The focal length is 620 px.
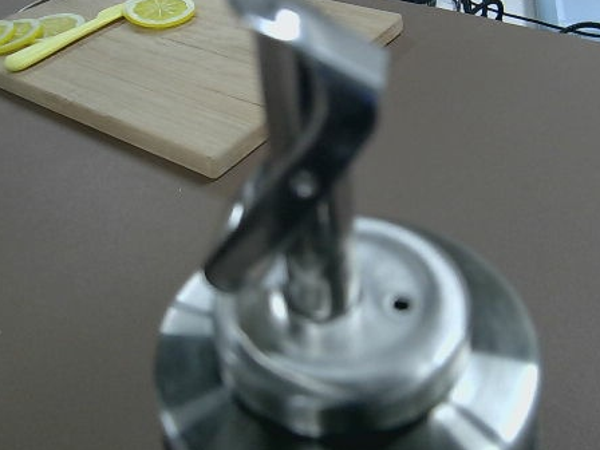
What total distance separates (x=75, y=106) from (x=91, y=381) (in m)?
0.23

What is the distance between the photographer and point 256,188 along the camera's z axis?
0.07 metres

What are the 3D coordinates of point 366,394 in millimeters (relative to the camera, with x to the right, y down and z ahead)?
(8, 19, 72)

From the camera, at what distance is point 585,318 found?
286 mm

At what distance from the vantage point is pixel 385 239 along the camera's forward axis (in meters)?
0.09

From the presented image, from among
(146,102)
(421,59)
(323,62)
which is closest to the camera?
(323,62)

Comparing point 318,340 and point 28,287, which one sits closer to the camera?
point 318,340

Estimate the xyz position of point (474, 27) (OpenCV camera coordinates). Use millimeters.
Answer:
(148, -167, 516)

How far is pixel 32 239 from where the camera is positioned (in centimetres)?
35.3

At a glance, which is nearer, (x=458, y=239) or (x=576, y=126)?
(x=458, y=239)

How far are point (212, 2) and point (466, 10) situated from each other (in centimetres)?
27.1

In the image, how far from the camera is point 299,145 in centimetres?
6.3

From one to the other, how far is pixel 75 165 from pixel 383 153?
0.20m

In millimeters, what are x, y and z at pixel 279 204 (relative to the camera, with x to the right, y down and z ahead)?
(-2, -2, 67)

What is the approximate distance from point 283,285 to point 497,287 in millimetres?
30

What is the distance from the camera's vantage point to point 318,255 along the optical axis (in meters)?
0.07

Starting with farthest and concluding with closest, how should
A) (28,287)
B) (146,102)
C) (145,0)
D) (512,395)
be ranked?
(145,0), (146,102), (28,287), (512,395)

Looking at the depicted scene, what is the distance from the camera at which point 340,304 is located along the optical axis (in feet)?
0.25

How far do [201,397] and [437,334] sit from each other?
3.1 cm

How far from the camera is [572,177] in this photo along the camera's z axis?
361mm

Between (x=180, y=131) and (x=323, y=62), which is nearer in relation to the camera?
(x=323, y=62)

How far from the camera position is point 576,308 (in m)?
0.29

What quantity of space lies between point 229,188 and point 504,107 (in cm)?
19.7
